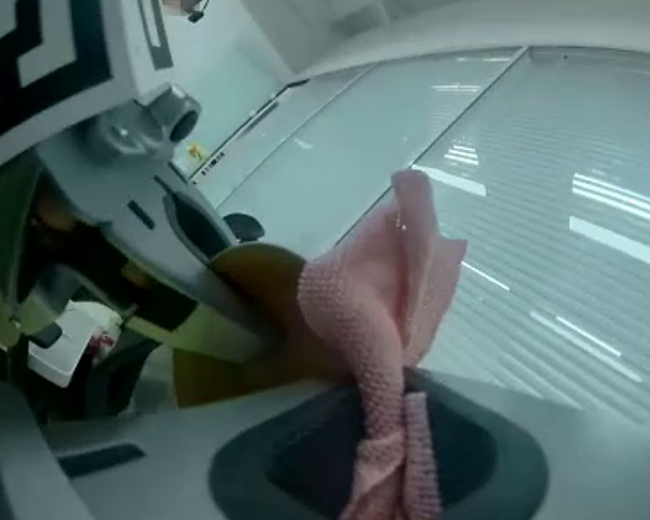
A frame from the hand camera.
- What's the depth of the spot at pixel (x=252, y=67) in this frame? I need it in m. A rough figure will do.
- I'd say 2.88 m.
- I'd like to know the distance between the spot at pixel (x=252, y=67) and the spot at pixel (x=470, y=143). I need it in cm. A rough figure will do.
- 330 cm or so.
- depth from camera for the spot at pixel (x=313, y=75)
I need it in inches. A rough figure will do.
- The camera is 94 in from the spot at pixel (x=313, y=75).
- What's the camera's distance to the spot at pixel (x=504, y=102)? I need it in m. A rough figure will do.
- About 0.64 m.
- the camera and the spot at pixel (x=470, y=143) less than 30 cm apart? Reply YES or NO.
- NO.
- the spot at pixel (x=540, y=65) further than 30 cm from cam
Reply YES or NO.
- YES.
